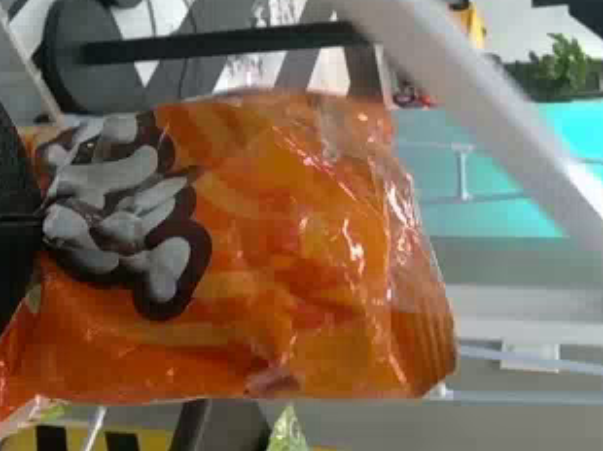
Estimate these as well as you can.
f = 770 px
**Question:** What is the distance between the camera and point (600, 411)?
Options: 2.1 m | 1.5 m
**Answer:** 1.5 m

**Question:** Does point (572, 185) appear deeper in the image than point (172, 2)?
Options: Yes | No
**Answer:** No

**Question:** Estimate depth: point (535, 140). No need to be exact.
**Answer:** 0.2 m

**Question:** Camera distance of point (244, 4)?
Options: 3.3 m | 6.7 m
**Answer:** 3.3 m

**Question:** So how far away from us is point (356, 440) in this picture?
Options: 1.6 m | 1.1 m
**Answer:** 1.6 m

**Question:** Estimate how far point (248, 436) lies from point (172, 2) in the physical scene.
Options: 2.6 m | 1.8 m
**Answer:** 1.8 m

